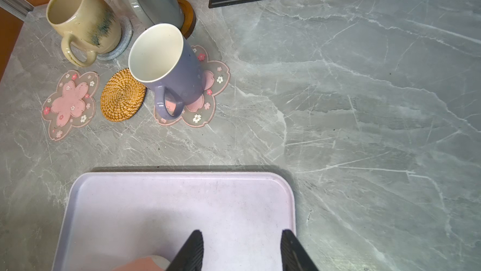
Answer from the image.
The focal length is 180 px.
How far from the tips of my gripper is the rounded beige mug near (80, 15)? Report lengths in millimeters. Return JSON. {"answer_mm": 430}
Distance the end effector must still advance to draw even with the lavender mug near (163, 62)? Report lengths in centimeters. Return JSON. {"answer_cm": 25.7}
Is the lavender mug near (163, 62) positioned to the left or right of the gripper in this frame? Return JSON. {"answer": "left"}
